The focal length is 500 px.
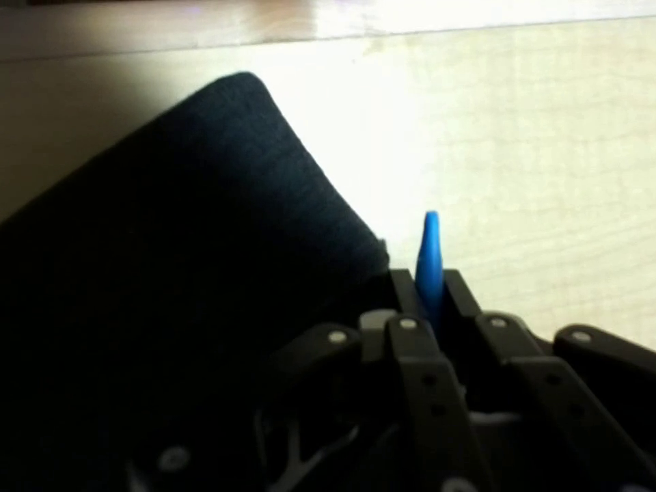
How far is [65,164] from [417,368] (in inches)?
6.00

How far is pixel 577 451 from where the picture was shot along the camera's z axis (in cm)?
7.6

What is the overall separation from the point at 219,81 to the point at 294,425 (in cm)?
13.5

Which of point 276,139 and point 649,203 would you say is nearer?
point 276,139

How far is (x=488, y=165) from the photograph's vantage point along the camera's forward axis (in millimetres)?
210

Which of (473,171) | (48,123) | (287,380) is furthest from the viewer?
(473,171)

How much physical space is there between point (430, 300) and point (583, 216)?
4.14 inches

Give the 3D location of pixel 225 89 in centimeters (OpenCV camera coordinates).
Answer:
(-3.8, -5.8, 18.7)

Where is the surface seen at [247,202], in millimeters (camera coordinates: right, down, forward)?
(-28, -15, 176)

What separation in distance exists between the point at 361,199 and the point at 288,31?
2.83 inches

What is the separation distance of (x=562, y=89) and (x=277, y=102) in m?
0.122

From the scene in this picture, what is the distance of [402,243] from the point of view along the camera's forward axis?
205 mm

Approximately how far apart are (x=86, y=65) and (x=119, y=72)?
12 millimetres

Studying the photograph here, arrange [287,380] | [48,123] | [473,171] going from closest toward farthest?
[287,380], [48,123], [473,171]

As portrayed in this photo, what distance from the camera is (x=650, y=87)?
0.730 feet

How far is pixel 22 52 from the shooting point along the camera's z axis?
0.184 m

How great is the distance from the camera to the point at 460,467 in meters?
0.073

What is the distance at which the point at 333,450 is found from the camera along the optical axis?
4.64 inches

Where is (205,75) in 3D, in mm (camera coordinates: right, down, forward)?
(-47, -66, 193)

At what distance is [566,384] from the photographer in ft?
0.315

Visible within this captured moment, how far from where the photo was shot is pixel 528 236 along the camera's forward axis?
0.213 meters

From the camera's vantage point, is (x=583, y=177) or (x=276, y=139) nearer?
(x=276, y=139)
